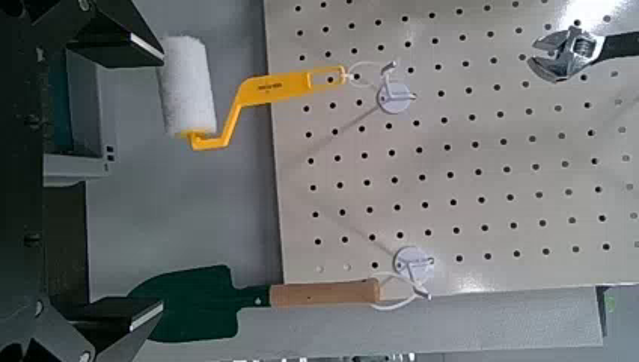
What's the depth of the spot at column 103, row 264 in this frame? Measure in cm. Around 40.5 centimetres
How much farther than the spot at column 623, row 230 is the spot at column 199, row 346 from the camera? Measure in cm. Around 6.5 centimetres
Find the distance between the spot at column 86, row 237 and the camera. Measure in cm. Around 41.0 centimetres
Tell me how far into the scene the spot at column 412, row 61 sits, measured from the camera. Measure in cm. Around 35.0 centimetres
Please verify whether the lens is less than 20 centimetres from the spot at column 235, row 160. No
